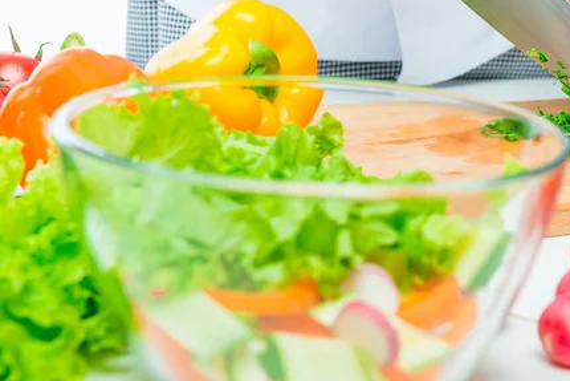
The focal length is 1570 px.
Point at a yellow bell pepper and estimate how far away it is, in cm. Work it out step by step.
Position in the image: (248, 56)
Edge pixels: (176, 40), (322, 92)
Span in pixels = sqrt((322 - 176)^2 + (92 - 40)^2) = 155 px
Actual span ≈ 10.0 cm
Depth = focal length * actual span / span in pixels = 1570 * 10.0 / 155 = 101.3 cm
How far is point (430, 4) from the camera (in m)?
1.302
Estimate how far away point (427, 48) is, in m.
1.310
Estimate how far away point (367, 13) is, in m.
1.327
